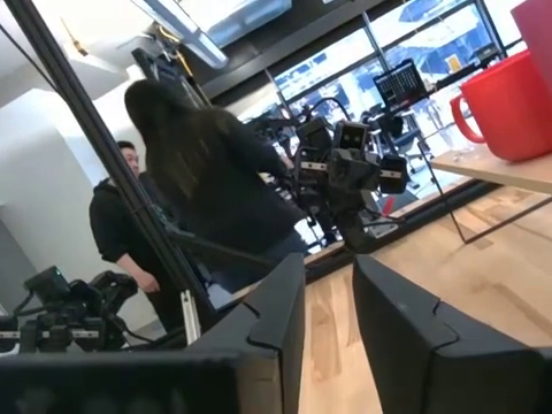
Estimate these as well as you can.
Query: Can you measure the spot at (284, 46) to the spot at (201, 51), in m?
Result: 1.07 m
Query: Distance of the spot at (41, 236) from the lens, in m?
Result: 3.75 m
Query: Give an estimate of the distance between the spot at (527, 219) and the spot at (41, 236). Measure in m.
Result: 4.16 m
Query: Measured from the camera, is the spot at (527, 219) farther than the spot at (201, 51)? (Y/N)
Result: N
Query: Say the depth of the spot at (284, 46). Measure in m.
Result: 4.34 m
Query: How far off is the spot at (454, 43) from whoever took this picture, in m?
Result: 4.03 m
